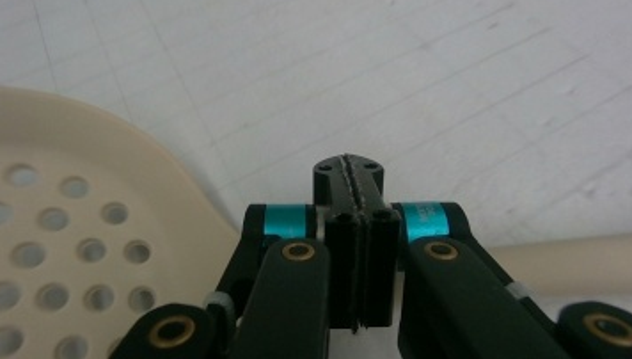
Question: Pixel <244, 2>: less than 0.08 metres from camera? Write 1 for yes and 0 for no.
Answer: 0

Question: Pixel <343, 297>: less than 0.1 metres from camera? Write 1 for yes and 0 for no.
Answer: 1

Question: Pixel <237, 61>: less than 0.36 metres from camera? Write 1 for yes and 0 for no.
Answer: 1

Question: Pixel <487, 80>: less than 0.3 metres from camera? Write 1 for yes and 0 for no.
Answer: 1

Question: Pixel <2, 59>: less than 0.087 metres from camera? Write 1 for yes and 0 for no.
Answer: 0

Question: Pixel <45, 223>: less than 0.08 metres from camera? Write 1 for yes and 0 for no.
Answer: 0

